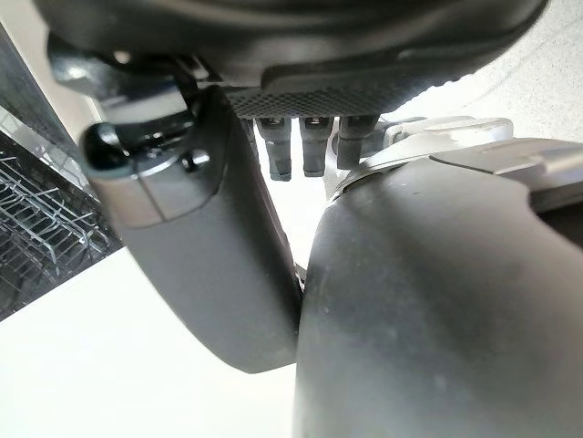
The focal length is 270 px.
I need to know: is the spot at pixel 447,184 over 20 cm from the camera?
A) Yes
B) No
B)
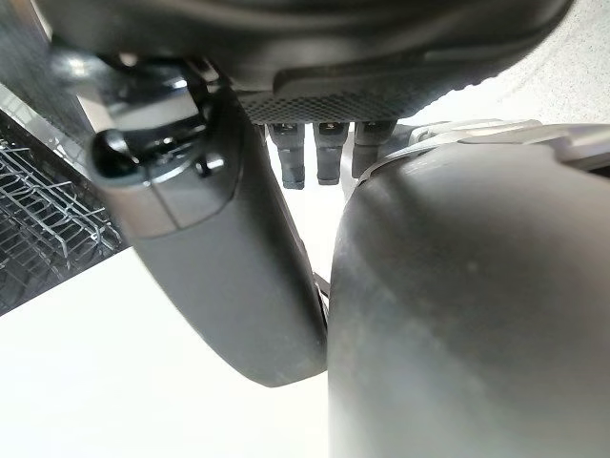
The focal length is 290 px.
I need to know: is the spot at pixel 227,307 over 10 cm from the camera?
A) Yes
B) No
B)
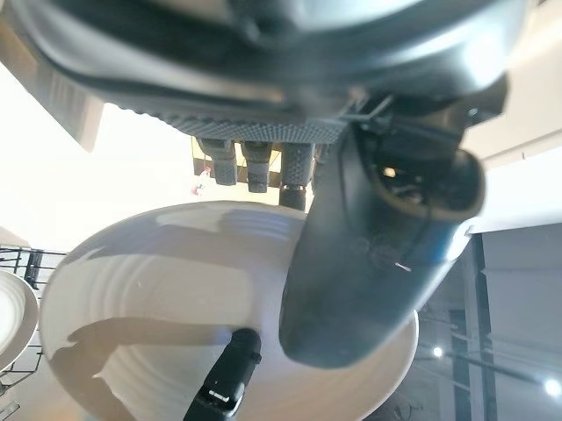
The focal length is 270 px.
I need to know: is the spot at pixel 58,316 over 8 cm from the camera?
A) No
B) Yes
B)
